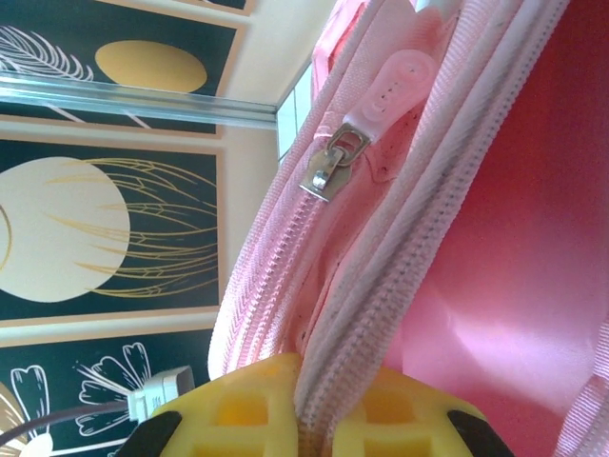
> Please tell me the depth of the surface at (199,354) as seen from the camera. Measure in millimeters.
710
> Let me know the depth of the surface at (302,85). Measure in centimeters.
61.8
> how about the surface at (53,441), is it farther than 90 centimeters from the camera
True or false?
false
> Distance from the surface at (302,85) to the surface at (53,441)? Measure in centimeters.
71.0
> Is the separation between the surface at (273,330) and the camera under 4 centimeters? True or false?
false
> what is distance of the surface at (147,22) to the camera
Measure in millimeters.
537
